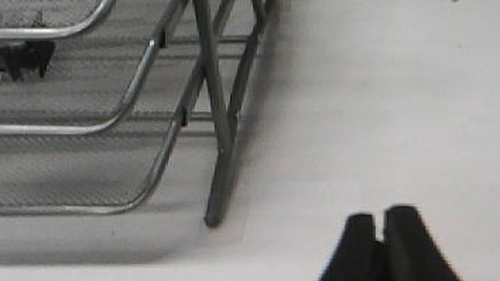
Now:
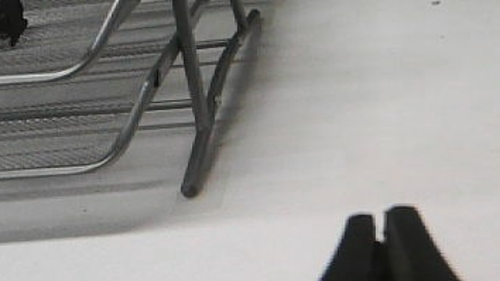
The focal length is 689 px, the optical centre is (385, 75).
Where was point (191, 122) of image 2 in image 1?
[212, 134]
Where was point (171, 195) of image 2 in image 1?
[194, 222]
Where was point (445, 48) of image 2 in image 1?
[462, 59]
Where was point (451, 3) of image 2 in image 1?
out of view
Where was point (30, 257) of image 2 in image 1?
out of view
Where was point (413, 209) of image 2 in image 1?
on the gripper
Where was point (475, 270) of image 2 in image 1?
out of view
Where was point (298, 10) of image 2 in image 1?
out of view
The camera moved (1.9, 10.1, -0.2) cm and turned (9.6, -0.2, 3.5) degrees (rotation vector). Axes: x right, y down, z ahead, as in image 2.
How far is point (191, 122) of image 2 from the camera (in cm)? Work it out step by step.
In image 1: (212, 134)
Lens distortion: small
Without the rotation = (212, 134) rotated by (-9.6, 0.2, -3.5) degrees = (217, 264)
Disparity in y = 264 - 122 = 142 px
Pixels from centre = 264 - 75 = 189 px
Depth = (focal length * move down - pixels from centre * move ahead) / disparity = (689 * 10.1 - 189 * (-0.2)) / 142 = (6958.9 - (-37.8)) / 142 = 6996.7 / 142 = 49.3 cm
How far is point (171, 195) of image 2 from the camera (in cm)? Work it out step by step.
In image 1: (194, 222)
Lens distortion: small
Without the rotation = (194, 222) rotated by (-9.6, 0.2, -3.5) degrees = (200, 360)
Disparity in y = 360 - 195 = 165 px
Pixels from centre = 360 - 75 = 285 px
Depth = (focal length * move down - pixels from centre * move ahead) / disparity = (689 * 10.1 - 285 * (-0.2)) / 165 = (6958.9 - (-57)) / 165 = 7015.9 / 165 = 42.5 cm
